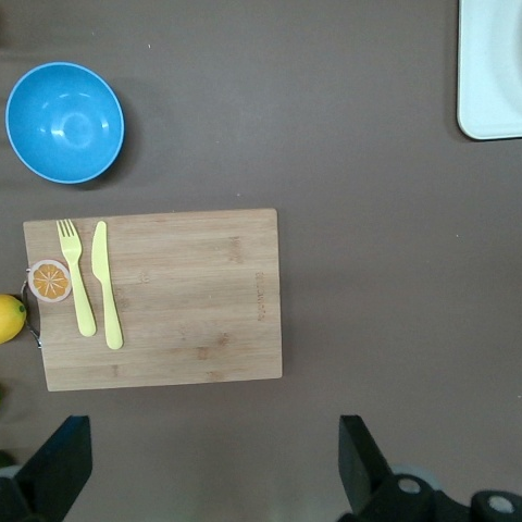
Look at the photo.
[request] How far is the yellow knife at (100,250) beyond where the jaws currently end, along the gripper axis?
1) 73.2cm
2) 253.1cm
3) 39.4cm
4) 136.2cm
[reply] 3) 39.4cm
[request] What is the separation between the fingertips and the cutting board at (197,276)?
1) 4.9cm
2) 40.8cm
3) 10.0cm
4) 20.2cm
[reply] 2) 40.8cm
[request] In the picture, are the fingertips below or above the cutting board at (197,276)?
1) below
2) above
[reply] 1) below
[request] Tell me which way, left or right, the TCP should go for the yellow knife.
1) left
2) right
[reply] 1) left
